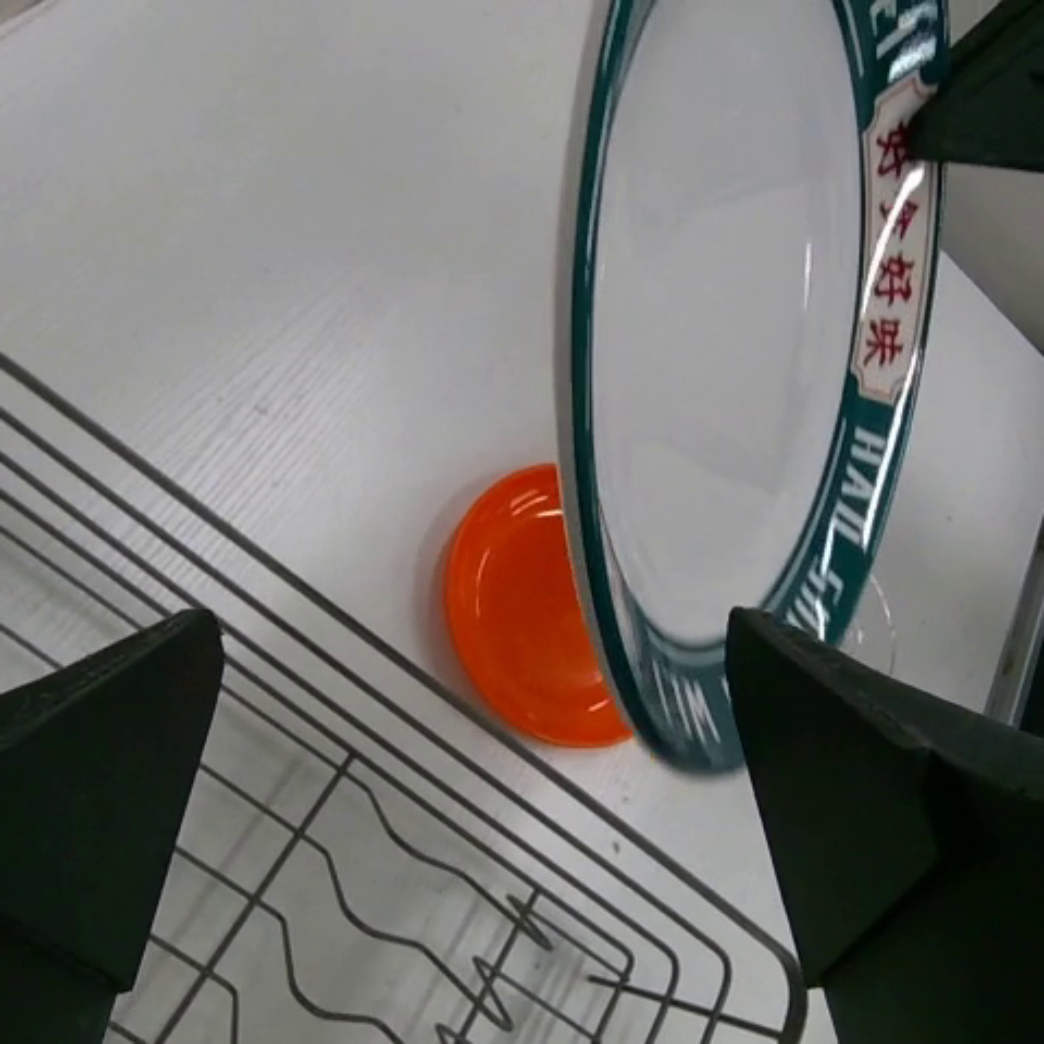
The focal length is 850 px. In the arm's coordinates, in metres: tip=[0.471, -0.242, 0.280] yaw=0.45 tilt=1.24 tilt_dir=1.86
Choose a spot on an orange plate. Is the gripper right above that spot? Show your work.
Orange plate: pixel (516, 618)
Where the gripper would land: (246, 740)
Error right in the picture: about 0.130 m
Error up in the picture: about 0.065 m
Picture right, in the arm's axes = (cos(yaw), sin(yaw)) = (cos(0.45), sin(0.45)) = (0.900, 0.435)
Picture up, in the arm's axes = (-sin(yaw), cos(yaw)) = (-0.435, 0.900)
Move = error right * picture right + error up * picture up = 0.130 * (0.900, 0.435) + 0.065 * (-0.435, 0.900) = (0.089, 0.115) m
Target = tip + move = (0.471, -0.242) + (0.089, 0.115) = (0.560, -0.127) m
Length of the move = sqrt(0.089^2 + 0.115^2) = 0.145 m
Lined up (within 0.02 m)? 0.145 >= 0.02, so no
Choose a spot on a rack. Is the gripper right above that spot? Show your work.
Rack: pixel (390, 875)
Where the gripper would land: (246, 740)
Error right in the picture: about 0.069 m
Error up in the picture: about -0.058 m
Picture right, in the arm's axes = (cos(yaw), sin(yaw)) = (cos(0.45), sin(0.45)) = (0.900, 0.435)
Picture up, in the arm's axes = (-sin(yaw), cos(yaw)) = (-0.435, 0.900)
Move = error right * picture right + error up * picture up = 0.069 * (0.900, 0.435) + (-0.058) * (-0.435, 0.900) = (0.087, -0.022) m
Target = tip + move = (0.471, -0.242) + (0.087, -0.022) = (0.558, -0.264) m
Length of the move = sqrt(0.087^2 + (-0.022)^2) = 0.090 m
Lined up (within 0.02 m)? 0.090 >= 0.02, so no
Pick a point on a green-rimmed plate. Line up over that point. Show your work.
Green-rimmed plate: pixel (751, 259)
Where the gripper would land: (246, 740)
Error right in the picture: about 0.075 m
Error up in the picture: about 0.098 m
Picture right, in the arm's axes = (cos(yaw), sin(yaw)) = (cos(0.45), sin(0.45)) = (0.900, 0.435)
Picture up, in the arm's axes = (-sin(yaw), cos(yaw)) = (-0.435, 0.900)
Move = error right * picture right + error up * picture up = 0.075 * (0.900, 0.435) + 0.098 * (-0.435, 0.900) = (0.025, 0.121) m
Target = tip + move = (0.471, -0.242) + (0.025, 0.121) = (0.496, -0.121) m
Length of the move = sqrt(0.025^2 + 0.121^2) = 0.124 m
Lined up before the move (within 0.02 m)? 0.124 >= 0.02, so no
